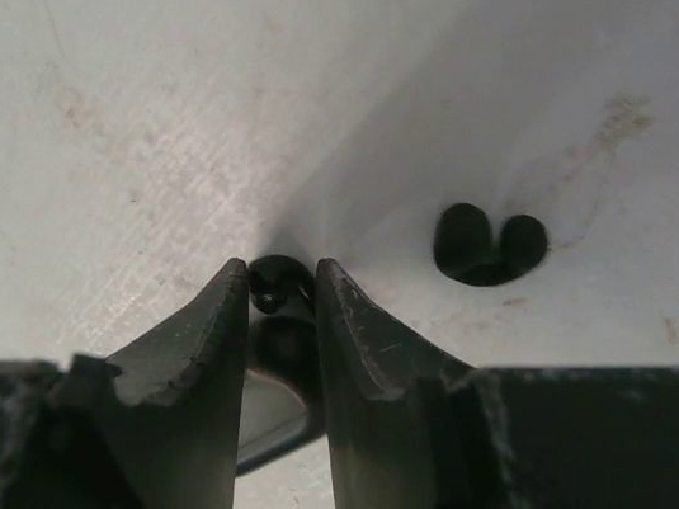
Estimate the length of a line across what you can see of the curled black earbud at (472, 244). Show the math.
Actual size: about 2.6 cm
Opposite edges: (434, 237), (542, 259)
Size in pixels = sqrt((542 - 434)^2 + (259 - 237)^2) = 110 px
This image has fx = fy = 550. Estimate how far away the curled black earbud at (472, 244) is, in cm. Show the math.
Depth = focal length * actual size / size in pixels = 550 * 2.6 / 110 = 13.0 cm
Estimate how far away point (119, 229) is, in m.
0.171
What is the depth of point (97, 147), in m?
0.163
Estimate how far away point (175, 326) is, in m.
0.097
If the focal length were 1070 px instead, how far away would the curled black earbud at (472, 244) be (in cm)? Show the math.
Depth = focal length * actual size / size in pixels = 1070 * 2.6 / 110 = 25.3 cm
